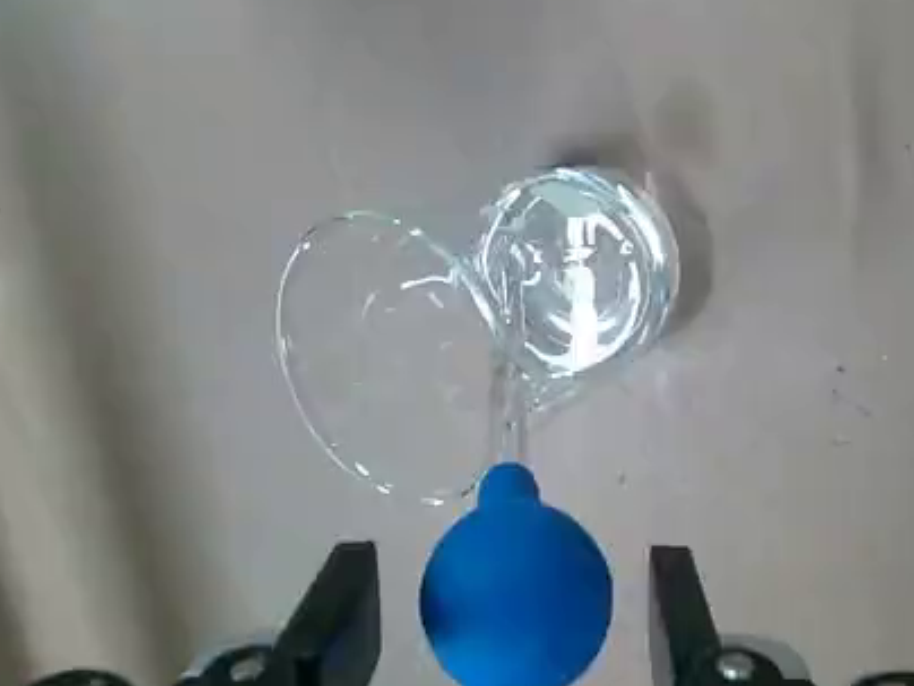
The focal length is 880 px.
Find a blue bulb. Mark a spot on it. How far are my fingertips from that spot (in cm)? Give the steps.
Where the fingertips would meet: at (516, 582), depth ~ 15.6 cm
Blue bulb: at (519, 578), depth ~ 14.6 cm
Forward = object depth - fingertip depth = 14.6 - 15.6 = -1.0 cm
Right of the fingertips ~ 0.1 cm
Down from the fingertips ~ -0.4 cm
Straight-line distance = sqrt(forward**2 + right**2 + down**2) = sqrt((-1.0)**2 + 0.1**2 + (-0.4)**2) = 1.1 cm
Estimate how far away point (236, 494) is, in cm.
52.8
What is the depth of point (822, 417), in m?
0.321
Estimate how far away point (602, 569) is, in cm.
15.6
